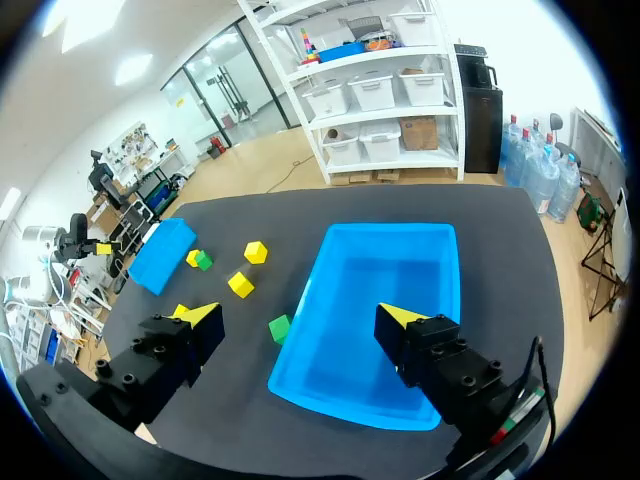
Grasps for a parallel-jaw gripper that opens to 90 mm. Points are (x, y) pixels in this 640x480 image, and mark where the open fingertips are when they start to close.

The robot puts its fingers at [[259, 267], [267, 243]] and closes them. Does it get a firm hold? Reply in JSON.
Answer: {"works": true}

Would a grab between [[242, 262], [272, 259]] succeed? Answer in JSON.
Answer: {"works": true}

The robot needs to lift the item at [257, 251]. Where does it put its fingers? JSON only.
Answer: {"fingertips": [[243, 270], [273, 240]]}

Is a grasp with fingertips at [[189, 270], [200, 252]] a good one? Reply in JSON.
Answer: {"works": true}

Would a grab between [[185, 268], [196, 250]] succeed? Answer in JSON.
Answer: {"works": false, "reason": "misses"}

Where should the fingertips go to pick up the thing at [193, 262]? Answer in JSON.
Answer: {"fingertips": [[196, 271], [208, 251]]}

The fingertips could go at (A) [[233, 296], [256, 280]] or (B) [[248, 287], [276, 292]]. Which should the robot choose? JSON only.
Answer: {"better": "A", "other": "finger_hits_object"}

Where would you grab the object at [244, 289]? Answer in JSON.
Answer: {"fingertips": [[234, 297], [254, 277]]}

